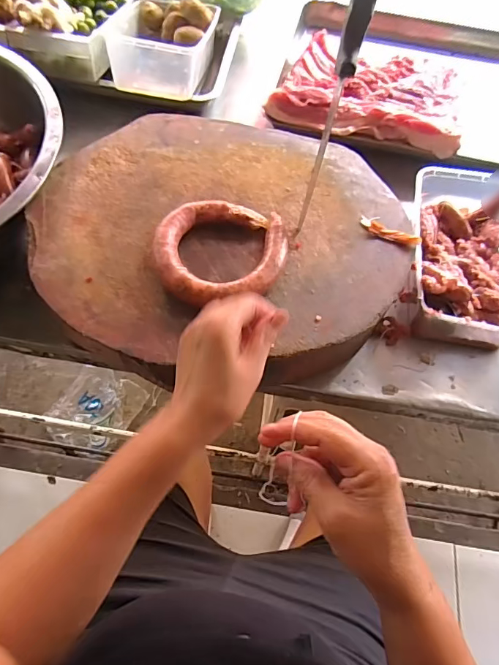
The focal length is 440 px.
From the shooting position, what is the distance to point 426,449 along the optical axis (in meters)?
1.335

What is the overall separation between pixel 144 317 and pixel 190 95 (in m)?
0.434

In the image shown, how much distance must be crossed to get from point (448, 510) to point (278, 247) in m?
0.946

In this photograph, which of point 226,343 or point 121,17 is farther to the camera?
point 121,17

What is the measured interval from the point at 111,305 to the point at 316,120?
0.457 meters

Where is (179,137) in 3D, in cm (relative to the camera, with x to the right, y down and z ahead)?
(-9.6, -26.9, 59.9)

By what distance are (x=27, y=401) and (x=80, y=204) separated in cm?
85.6

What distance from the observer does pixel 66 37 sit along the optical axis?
671 mm

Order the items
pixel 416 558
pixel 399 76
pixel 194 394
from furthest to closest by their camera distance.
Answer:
pixel 399 76 > pixel 194 394 > pixel 416 558

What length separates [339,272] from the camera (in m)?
0.518

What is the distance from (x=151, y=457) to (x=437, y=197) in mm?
578

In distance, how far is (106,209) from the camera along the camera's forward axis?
20.99 inches

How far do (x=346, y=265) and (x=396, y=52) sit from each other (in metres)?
0.540

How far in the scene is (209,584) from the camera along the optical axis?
46.9 cm

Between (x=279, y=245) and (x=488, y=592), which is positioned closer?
(x=279, y=245)

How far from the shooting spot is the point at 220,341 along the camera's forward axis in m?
0.342

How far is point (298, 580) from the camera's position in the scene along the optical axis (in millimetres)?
499

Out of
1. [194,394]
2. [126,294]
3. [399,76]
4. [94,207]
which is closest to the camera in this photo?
[194,394]

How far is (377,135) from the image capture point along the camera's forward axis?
687 mm

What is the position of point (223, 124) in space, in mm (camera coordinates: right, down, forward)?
(-37, -300, 628)

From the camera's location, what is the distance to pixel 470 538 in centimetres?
111.1

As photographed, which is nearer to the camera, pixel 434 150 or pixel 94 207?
pixel 94 207

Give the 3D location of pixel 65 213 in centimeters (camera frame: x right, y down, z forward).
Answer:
(-22.3, -14.4, 52.7)
